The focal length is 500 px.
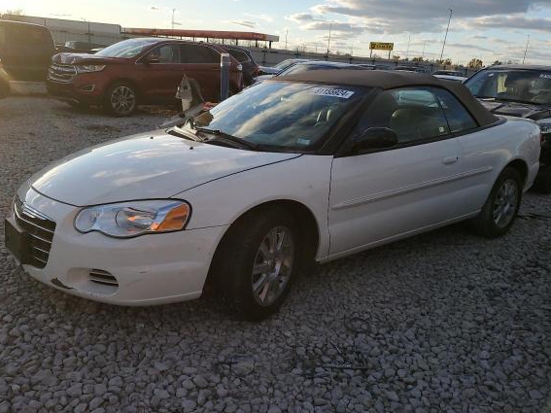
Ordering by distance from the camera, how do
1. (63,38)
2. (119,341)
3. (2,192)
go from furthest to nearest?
1. (63,38)
2. (2,192)
3. (119,341)

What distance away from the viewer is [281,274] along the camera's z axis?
3239mm

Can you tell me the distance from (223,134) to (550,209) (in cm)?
459

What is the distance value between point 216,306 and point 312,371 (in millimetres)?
830

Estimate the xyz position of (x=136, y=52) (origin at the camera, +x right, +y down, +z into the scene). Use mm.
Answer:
(-3061, -3384, 11074)

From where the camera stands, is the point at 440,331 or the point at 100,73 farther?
the point at 100,73

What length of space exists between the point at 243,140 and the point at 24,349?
184 centimetres

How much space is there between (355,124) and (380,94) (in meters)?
0.42

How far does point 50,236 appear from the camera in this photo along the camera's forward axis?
9.23 feet

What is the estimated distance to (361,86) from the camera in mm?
3762

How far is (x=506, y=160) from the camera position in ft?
15.4

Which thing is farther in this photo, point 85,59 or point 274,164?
point 85,59

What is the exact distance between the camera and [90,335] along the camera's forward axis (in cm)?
287

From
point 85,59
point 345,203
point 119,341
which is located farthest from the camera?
point 85,59

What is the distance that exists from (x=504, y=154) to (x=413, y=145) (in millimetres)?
1353

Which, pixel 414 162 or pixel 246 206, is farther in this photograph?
pixel 414 162

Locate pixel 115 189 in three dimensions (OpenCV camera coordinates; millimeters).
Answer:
(-907, -99, 2846)

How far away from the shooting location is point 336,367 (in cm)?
276

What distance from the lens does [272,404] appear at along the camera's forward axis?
8.03 ft

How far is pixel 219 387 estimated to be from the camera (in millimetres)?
2543

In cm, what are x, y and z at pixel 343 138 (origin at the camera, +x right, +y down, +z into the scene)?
(46, -46, 339)

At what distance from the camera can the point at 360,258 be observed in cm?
423

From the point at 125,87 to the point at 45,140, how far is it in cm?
316
